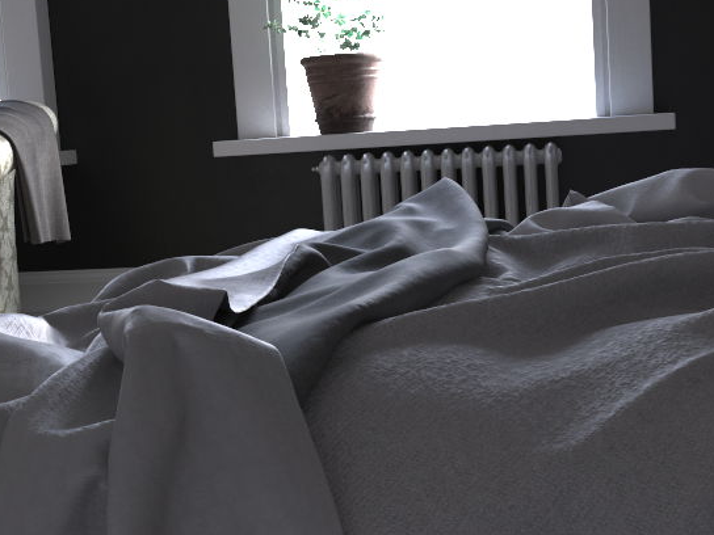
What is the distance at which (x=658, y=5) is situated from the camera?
5036 millimetres

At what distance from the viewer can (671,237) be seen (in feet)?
6.75

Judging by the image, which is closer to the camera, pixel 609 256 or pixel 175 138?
pixel 609 256

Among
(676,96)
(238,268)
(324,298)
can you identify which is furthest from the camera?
(676,96)

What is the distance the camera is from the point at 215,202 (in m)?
5.51

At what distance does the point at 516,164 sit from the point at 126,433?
3.93 m

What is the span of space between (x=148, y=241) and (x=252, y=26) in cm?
116

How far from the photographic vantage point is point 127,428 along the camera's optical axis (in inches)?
46.2

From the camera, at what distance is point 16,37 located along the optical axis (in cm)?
543

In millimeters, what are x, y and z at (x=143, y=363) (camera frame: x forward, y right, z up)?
(1214, -223, -101)

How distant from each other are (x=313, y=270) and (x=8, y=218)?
9.56ft

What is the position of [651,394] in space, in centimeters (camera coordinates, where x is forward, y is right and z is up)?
(126, 32, -14)

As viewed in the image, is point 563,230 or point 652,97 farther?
point 652,97

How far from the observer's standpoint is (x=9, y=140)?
4.22 metres

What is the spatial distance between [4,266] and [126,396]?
11.8ft

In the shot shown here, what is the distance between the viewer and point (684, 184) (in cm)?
242

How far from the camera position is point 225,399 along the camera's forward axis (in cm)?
123

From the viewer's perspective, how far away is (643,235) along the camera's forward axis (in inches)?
81.8

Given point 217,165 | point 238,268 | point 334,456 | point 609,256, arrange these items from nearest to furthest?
point 334,456
point 609,256
point 238,268
point 217,165

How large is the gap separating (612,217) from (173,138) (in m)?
3.45

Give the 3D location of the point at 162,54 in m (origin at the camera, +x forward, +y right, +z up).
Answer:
(5.46, -0.92, 1.01)

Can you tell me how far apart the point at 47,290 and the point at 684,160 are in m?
3.07
